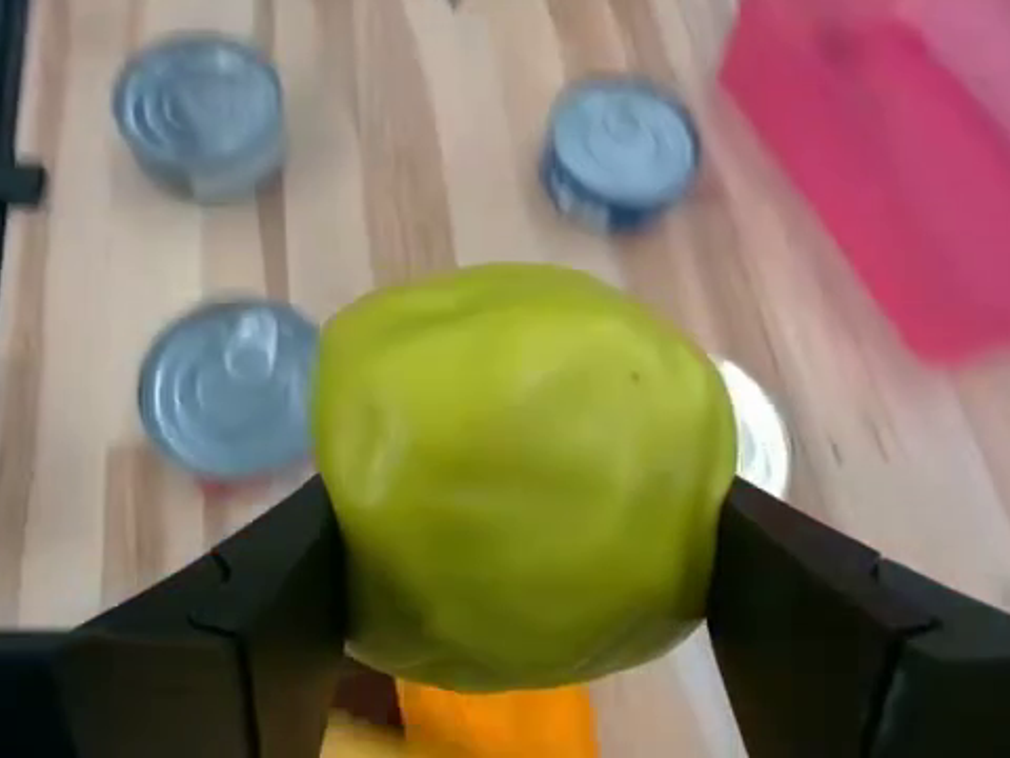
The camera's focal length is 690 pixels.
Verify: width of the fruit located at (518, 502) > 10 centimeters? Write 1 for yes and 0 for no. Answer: 0
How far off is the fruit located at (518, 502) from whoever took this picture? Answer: The depth is 0.080 meters.
